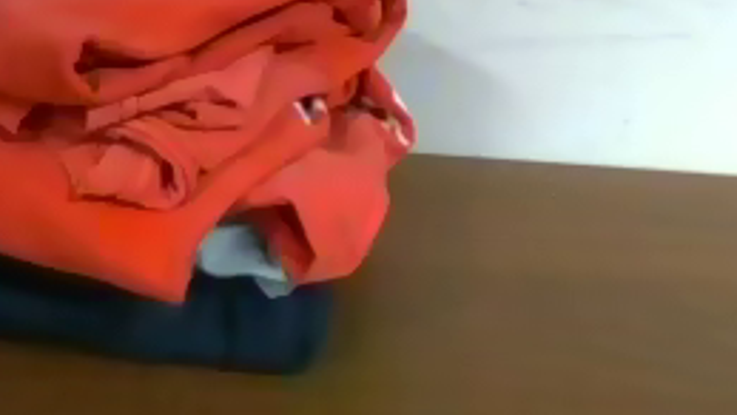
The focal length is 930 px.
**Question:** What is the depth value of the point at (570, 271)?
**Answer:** 49.8 centimetres

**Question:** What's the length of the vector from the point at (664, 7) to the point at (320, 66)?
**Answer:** 25.3 centimetres

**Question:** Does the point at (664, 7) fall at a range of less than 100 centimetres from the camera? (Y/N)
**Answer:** Y

